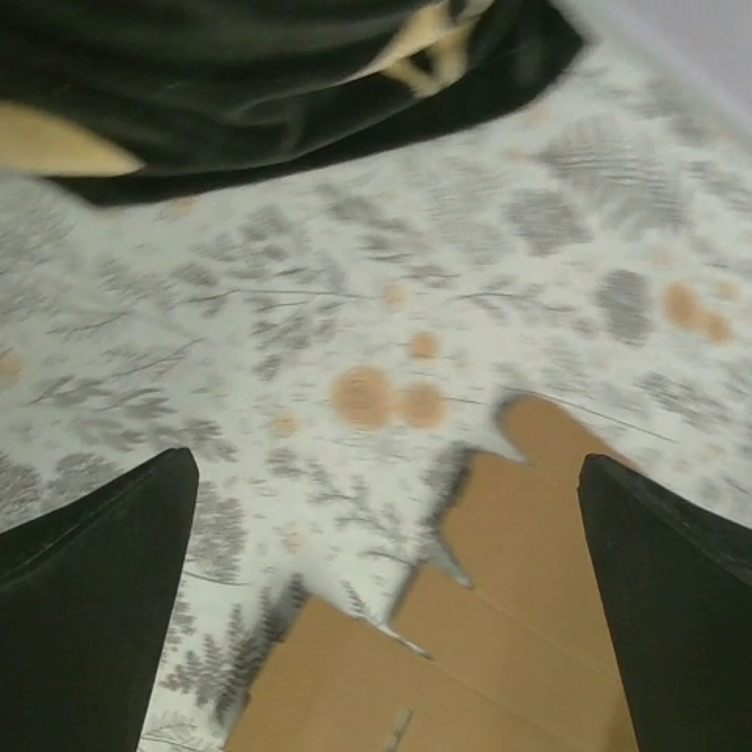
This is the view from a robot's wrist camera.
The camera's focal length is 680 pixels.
Input: A puck slides from the cardboard @ (511, 688) horizontally toward the right border of the image. Will it go over the image's central vertical line? Answer in JSON.
Output: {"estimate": "no"}
Input: Of the two upright gridlines in a rule-of-thirds overlay, which one, left or right, is closer to the cardboard @ (511, 688)? Answer in JSON.
Output: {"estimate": "right"}
